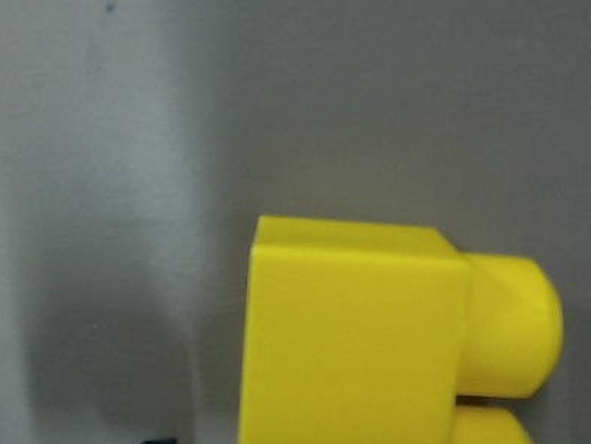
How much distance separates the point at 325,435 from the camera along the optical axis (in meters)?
0.126

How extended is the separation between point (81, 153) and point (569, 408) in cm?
12.0

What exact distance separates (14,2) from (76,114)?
25 mm

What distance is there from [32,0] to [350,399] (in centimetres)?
9.9

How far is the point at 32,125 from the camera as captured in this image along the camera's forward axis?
14.6 centimetres

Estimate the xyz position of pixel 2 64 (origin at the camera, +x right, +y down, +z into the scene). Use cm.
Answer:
(-5.9, -3.2, 14.4)

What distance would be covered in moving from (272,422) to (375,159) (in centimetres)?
5.7

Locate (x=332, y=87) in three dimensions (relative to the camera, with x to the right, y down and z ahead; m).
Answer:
(0.008, -0.028, 0.144)

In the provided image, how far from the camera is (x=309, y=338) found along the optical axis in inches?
4.85

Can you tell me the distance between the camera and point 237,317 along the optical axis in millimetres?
153

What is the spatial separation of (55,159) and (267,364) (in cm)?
6.3

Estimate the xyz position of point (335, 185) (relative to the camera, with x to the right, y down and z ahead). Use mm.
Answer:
(9, -8, 148)

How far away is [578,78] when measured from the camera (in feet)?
0.471

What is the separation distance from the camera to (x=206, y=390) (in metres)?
0.156

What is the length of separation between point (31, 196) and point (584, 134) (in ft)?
0.383

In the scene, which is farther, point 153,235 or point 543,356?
point 153,235

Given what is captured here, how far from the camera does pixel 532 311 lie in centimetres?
12.7

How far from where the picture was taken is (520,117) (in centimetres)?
14.5

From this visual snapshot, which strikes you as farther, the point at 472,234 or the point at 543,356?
the point at 472,234

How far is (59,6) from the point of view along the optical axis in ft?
0.466
